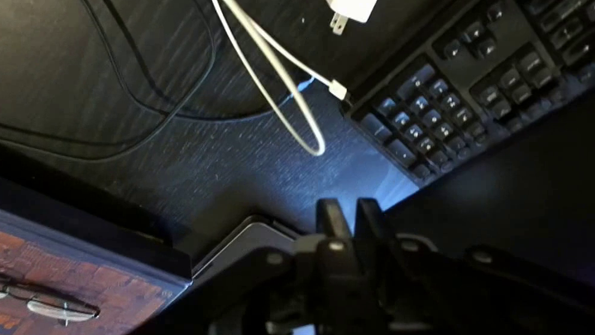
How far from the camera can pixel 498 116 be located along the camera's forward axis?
38.9 centimetres

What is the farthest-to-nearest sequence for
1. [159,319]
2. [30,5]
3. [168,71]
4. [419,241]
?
1. [168,71]
2. [30,5]
3. [419,241]
4. [159,319]

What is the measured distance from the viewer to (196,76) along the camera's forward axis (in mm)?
341

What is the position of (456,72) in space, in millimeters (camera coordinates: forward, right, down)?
(366, 128, -76)

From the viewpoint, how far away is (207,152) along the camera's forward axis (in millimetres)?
386

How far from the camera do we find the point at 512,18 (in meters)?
0.344

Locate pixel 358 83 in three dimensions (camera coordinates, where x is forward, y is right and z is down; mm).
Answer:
(381, 51, -71)

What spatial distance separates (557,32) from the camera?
35.3 centimetres

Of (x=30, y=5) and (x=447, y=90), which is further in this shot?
(x=447, y=90)

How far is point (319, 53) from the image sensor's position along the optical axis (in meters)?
0.356

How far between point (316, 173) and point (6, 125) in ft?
0.867

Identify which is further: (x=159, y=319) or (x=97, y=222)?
(x=97, y=222)

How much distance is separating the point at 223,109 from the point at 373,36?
0.134 meters

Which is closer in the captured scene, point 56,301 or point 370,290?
point 370,290

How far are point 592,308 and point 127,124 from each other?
0.328m

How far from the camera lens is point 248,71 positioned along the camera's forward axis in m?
0.350

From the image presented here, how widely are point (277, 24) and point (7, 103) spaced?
0.209 m

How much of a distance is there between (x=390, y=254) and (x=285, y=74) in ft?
0.805

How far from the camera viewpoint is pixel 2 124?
0.326 meters

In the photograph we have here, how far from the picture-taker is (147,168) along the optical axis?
380 mm

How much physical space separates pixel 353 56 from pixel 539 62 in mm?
147

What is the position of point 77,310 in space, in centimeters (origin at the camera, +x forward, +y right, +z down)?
(38.3, -19.9, 12.9)

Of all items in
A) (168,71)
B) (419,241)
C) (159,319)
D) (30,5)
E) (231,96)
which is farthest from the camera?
(231,96)
